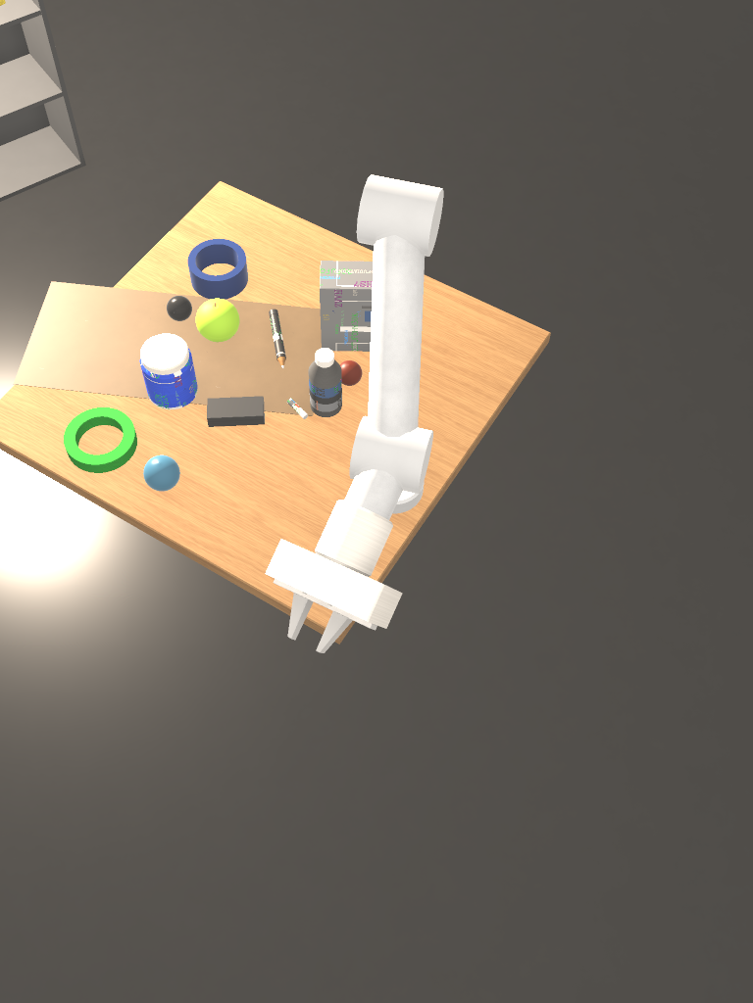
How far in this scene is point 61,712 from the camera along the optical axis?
2.21m

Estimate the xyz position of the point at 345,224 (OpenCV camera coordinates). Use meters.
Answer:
(-0.083, -0.743, 2.947)

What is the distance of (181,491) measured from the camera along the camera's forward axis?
1741mm

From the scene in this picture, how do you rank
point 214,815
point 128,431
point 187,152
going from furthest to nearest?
point 187,152
point 214,815
point 128,431

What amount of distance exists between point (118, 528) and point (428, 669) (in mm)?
757

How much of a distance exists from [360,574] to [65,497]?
146.0 cm

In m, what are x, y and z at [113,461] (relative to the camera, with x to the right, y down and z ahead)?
(-0.417, -0.063, 1.743)

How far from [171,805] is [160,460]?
0.77 m

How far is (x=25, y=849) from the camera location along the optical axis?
81.14 inches

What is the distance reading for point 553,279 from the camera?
285.5 centimetres

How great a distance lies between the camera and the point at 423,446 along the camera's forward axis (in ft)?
3.95

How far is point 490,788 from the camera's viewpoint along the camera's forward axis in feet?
7.02

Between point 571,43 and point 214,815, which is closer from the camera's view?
point 214,815

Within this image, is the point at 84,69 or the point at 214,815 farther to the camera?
the point at 84,69

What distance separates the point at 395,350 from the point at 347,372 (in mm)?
637

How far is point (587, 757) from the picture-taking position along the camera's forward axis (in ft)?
7.14

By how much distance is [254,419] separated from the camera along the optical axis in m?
1.80
